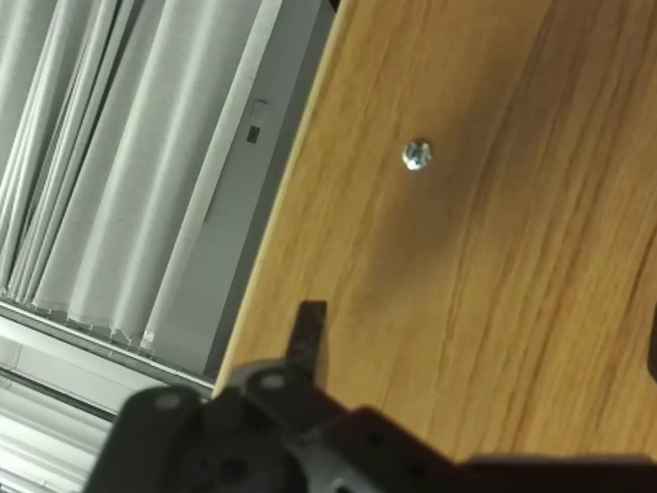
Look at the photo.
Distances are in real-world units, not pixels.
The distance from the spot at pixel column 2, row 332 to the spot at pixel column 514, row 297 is 297.1 cm.
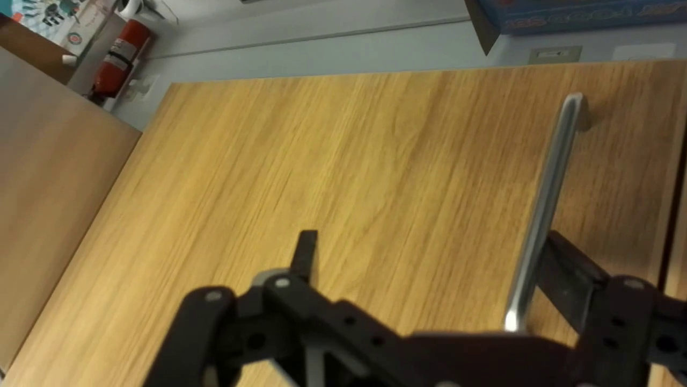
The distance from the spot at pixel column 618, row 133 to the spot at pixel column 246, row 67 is 108.5 cm.
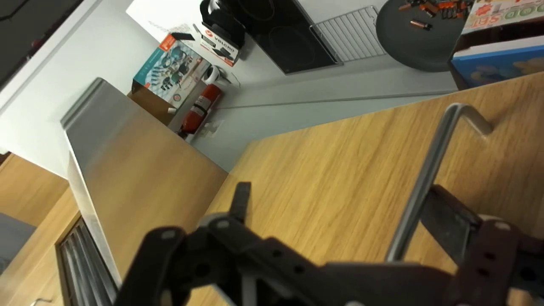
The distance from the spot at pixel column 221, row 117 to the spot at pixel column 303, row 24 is 83.6 cm.
